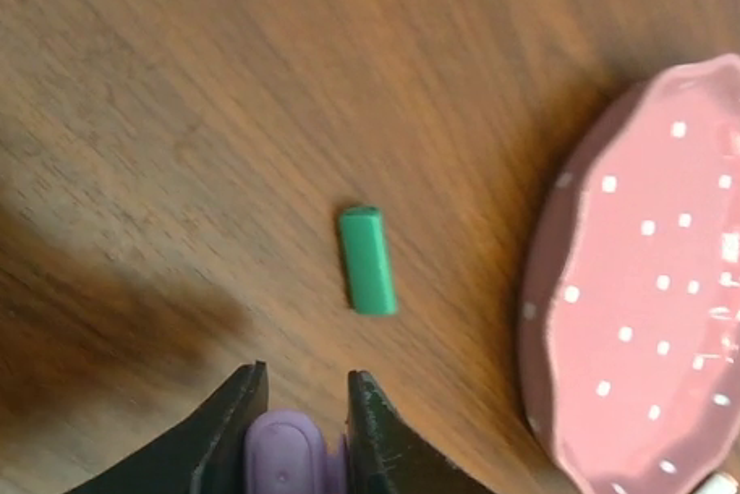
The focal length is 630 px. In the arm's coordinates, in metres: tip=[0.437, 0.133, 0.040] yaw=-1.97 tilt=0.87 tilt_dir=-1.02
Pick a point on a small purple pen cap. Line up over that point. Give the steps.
Small purple pen cap: pixel (284, 478)
Where the gripper would land: (250, 352)
Error right in the picture ≈ -0.024 m (measured parallel to the ground, though from here the point appears right of the landing spot)
Error up in the picture ≈ -0.004 m
Picture right, in the arm's axes = (cos(yaw), sin(yaw)) = (cos(-1.97), sin(-1.97)) = (-0.389, -0.921)
Picture up, in the arm's axes = (-sin(yaw), cos(yaw)) = (0.921, -0.389)
Move = error right · picture right + error up · picture up = -0.024 · (-0.389, -0.921) + (-0.004) · (0.921, -0.389) = (0.006, 0.024) m
Target = tip + move = (0.437, 0.133) + (0.006, 0.024) = (0.443, 0.157) m
Length of the move = √(0.006² + 0.024²) = 0.025 m
Already lined up (within 0.02 m)? 0.025 ≥ 0.02, so no
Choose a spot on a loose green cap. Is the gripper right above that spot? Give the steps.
Loose green cap: pixel (366, 259)
Where the gripper would land: (250, 352)
Error right in the picture ≈ 0.032 m
Error up in the picture ≈ 0.023 m
Picture right, in the arm's axes = (cos(yaw), sin(yaw)) = (cos(-1.97), sin(-1.97)) = (-0.389, -0.921)
Picture up, in the arm's axes = (-sin(yaw), cos(yaw)) = (0.921, -0.389)
Move = error right · picture right + error up · picture up = 0.032 · (-0.389, -0.921) + 0.023 · (0.921, -0.389) = (0.009, -0.038) m
Target = tip + move = (0.437, 0.133) + (0.009, -0.038) = (0.446, 0.095) m
Length of the move = √(0.009² + (-0.038)²) = 0.039 m
Lined up (within 0.02 m)? 0.039 ≥ 0.02, so no
